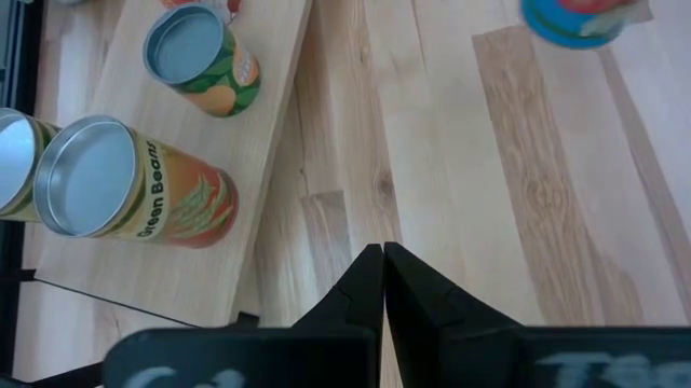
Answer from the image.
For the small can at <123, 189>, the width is 59 millimeters.
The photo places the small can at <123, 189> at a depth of 178 millimeters.
